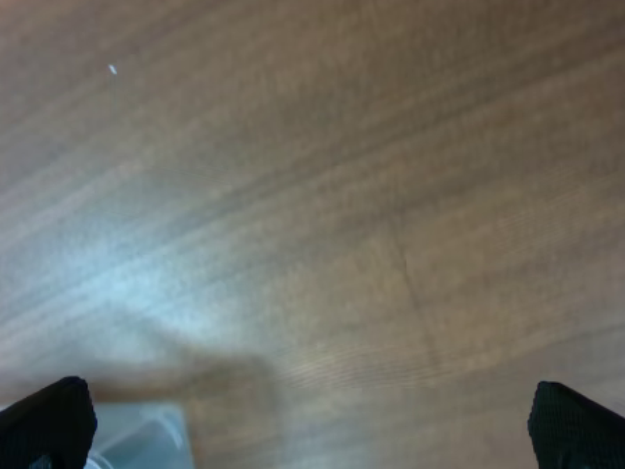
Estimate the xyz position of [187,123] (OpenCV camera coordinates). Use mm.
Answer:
(-85, -76, 307)

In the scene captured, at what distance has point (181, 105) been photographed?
0.31 m

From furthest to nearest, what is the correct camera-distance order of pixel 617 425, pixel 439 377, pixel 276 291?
1. pixel 276 291
2. pixel 439 377
3. pixel 617 425

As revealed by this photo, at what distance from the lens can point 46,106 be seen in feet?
1.09

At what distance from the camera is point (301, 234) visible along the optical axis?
0.29m

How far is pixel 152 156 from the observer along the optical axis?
315 mm

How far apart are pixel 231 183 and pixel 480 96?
0.536ft

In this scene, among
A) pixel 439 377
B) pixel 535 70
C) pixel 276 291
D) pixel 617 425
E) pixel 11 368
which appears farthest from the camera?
pixel 11 368

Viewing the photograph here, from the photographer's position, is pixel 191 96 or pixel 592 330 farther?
pixel 191 96

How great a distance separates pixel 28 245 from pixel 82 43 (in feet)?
0.51

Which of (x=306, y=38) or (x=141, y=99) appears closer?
(x=306, y=38)

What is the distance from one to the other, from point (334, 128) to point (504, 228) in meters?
0.12

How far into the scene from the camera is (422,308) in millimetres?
278

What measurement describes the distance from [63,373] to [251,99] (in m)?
0.25

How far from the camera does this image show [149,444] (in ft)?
1.09

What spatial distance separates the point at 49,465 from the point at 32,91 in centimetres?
33.5

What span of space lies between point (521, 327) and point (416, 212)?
9.1cm

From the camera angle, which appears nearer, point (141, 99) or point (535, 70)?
point (535, 70)

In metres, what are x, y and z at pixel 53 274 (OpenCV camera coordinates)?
(-0.197, 0.031, 0.342)

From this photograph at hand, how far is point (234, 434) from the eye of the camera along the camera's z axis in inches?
12.38

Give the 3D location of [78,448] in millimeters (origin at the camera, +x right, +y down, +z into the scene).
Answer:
(-47, 43, 89)

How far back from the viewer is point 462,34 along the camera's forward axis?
261mm

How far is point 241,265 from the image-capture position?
30.4cm
